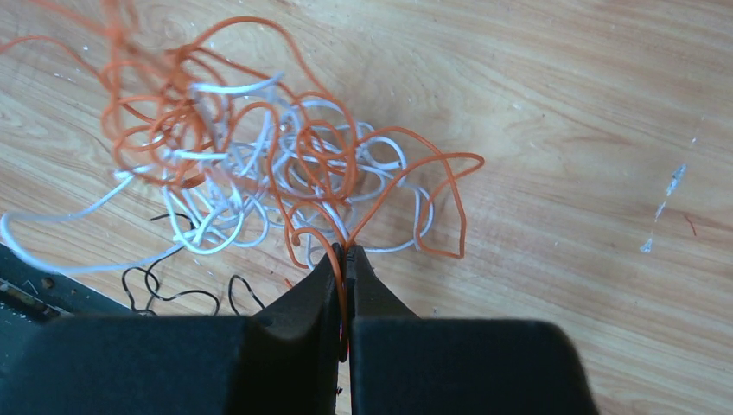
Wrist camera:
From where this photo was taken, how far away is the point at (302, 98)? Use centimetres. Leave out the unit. 19.6
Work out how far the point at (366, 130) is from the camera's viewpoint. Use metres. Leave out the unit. 0.191
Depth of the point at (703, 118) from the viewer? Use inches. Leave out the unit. 6.4
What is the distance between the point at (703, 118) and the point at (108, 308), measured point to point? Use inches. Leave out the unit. 13.6
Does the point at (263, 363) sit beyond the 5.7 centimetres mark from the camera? No.
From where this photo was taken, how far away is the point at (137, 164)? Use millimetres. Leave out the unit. 220
